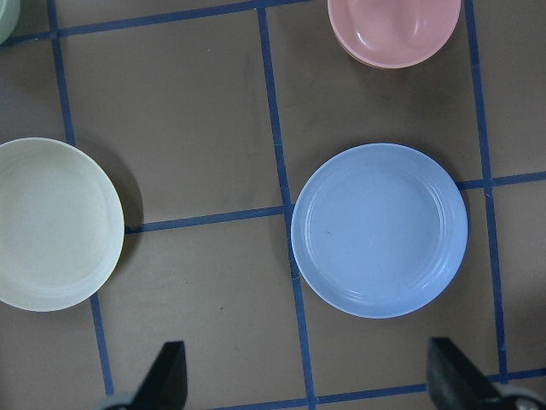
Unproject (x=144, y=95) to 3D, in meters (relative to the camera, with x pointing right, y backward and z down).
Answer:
(-0.154, -0.469, -0.130)

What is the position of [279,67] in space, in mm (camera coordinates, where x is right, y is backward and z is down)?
(5, -465, -162)

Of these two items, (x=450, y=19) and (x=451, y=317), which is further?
(x=451, y=317)

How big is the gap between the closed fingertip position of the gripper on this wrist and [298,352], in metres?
0.351

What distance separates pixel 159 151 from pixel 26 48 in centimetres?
20.0

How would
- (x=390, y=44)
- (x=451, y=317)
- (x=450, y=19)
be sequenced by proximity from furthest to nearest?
(x=451, y=317), (x=390, y=44), (x=450, y=19)

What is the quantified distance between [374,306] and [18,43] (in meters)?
0.524

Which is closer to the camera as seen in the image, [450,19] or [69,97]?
[450,19]

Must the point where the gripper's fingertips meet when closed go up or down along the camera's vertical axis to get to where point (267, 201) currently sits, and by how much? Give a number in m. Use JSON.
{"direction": "up", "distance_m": 0.062}

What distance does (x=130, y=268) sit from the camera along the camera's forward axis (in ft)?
1.587

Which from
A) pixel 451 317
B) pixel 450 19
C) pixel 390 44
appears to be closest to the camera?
pixel 450 19

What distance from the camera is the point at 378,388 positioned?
490 mm

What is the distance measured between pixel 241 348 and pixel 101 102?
0.342 metres

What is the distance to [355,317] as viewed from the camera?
0.484 meters

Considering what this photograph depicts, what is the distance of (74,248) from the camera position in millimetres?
476

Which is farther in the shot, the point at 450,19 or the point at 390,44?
the point at 390,44

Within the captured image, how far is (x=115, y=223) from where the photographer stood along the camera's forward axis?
0.464 metres

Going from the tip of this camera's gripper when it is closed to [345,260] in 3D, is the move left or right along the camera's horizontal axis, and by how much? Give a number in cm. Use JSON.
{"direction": "right", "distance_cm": 7.2}

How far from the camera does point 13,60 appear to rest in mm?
468

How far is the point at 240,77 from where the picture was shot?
46.7cm

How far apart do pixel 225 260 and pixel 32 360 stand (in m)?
0.275

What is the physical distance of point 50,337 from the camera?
0.491 meters

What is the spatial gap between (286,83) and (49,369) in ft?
1.503

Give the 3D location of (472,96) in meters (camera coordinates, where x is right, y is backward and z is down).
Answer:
(0.231, -0.464, -0.127)

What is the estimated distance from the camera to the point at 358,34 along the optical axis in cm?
45.2

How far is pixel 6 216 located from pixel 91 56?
217 millimetres

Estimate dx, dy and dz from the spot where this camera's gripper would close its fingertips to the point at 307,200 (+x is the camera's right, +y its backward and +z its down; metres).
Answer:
(0.026, -0.299, -0.063)
